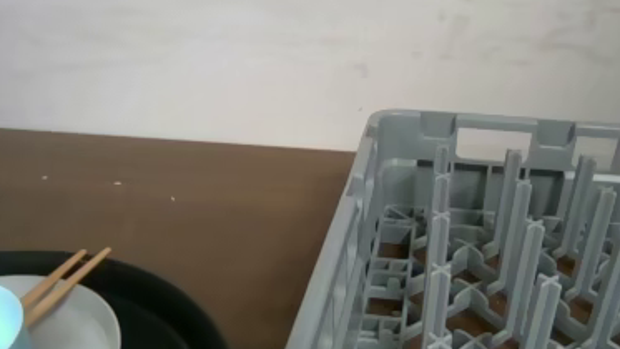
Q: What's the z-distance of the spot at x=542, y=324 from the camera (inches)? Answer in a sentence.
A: That's 10.0 inches.
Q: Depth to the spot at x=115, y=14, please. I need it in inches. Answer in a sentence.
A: The camera is 24.9 inches from the spot at x=115, y=14.
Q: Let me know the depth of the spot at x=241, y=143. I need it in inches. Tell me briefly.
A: Close to 26.2 inches.
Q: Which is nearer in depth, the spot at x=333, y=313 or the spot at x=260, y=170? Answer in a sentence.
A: That's the spot at x=333, y=313.
